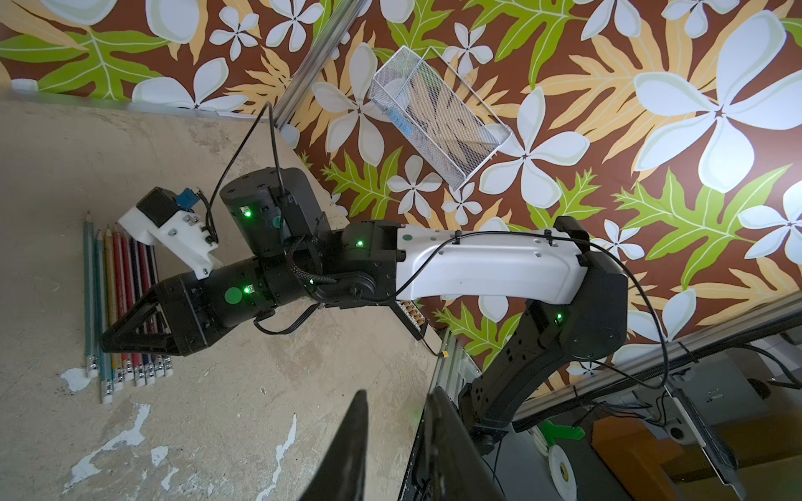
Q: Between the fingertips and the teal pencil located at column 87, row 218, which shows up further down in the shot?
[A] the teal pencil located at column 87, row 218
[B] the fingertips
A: B
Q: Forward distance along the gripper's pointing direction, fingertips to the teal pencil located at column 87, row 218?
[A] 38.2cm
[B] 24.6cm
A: B
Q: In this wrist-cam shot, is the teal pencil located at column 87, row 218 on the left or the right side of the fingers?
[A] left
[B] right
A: A
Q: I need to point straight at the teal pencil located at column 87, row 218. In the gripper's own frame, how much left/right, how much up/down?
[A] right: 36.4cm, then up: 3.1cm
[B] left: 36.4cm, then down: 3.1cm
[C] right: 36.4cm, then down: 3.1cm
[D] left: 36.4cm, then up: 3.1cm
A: B
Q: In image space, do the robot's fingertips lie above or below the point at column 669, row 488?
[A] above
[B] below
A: A
